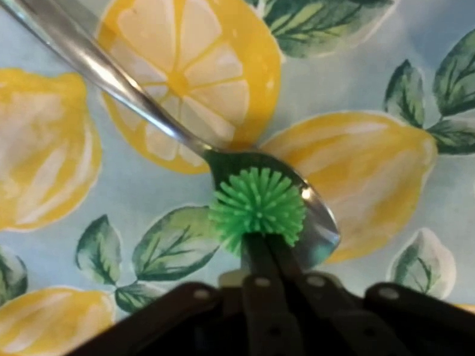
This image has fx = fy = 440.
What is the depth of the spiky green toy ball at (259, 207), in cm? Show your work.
Physical size ≈ 3.7 cm
Edge pixels: (209, 216), (302, 201)
Size in pixels = √((302 - 209)² + (216 - 201)²) = 94 px
Distance from the camera = focal length · physical size / size in pixels = 440 · 3.7 / 94 = 17.3 cm
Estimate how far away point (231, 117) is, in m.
0.19
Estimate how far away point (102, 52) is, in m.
0.18
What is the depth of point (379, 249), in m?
0.20
